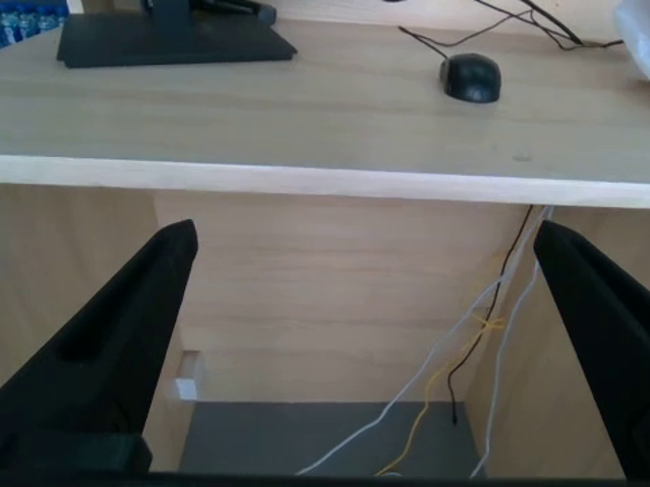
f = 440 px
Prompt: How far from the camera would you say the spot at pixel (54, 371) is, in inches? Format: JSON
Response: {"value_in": 3.0}

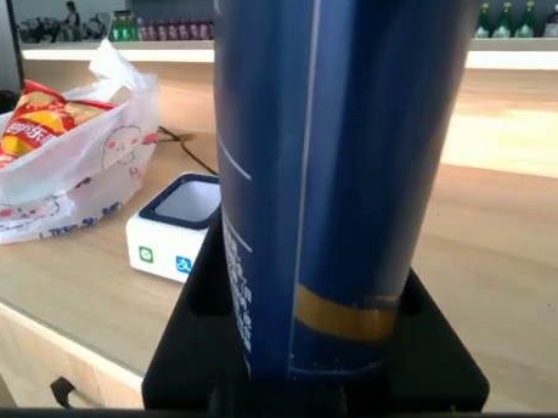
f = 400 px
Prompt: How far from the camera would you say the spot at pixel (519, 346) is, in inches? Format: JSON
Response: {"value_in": 11.4}

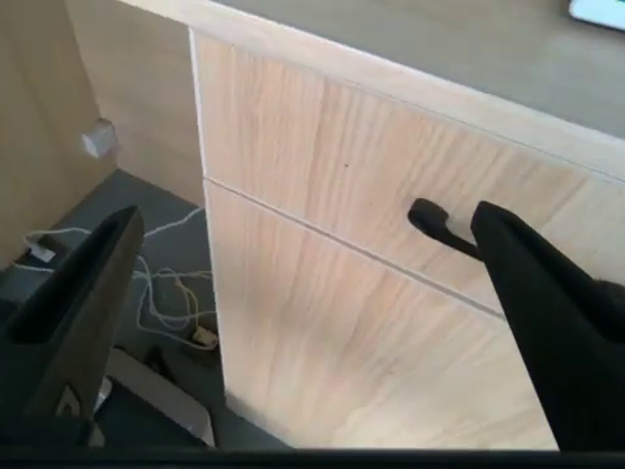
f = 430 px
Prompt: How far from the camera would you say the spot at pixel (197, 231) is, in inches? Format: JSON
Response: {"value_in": 47.3}

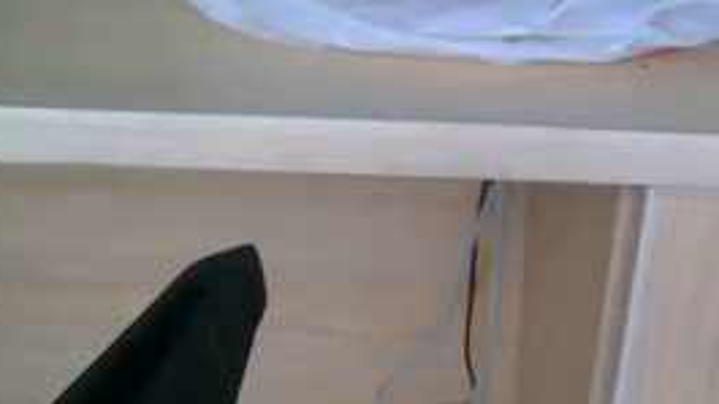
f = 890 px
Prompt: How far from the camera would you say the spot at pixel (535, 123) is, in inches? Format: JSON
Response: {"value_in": 10.1}

